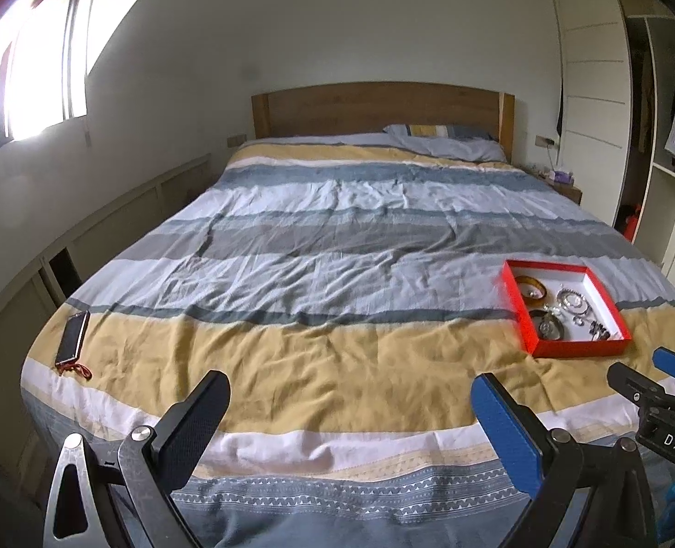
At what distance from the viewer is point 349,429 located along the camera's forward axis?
0.26 m

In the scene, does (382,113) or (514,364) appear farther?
(382,113)

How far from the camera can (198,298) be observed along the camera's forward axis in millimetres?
462

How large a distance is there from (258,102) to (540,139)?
2128 mm

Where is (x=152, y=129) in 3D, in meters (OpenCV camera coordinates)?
(-1.151, -0.915, 1.316)

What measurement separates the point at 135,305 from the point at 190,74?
6.552 feet

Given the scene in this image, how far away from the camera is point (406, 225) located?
68.3 cm

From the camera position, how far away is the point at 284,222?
74.4cm

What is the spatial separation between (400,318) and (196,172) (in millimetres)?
2078

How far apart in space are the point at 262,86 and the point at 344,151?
0.93 meters

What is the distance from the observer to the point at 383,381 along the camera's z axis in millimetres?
297

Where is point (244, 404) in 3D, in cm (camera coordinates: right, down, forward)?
(-11.3, 15.4, 30.1)

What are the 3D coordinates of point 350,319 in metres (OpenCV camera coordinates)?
(0.019, 0.067, 0.416)

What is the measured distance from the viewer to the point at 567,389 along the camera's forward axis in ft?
0.84

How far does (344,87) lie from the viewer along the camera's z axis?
1.63 m

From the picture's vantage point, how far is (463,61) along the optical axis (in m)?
1.42

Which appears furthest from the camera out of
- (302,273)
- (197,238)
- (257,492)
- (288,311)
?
(197,238)

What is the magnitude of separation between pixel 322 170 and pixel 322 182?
0.22 metres

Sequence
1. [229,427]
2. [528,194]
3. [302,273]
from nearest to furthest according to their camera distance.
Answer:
[229,427] < [302,273] < [528,194]

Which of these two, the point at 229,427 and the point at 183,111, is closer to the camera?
the point at 229,427

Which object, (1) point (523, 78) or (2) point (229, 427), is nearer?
(2) point (229, 427)

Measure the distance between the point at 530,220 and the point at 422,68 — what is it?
149.7 cm

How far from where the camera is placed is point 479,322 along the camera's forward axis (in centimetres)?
38.2
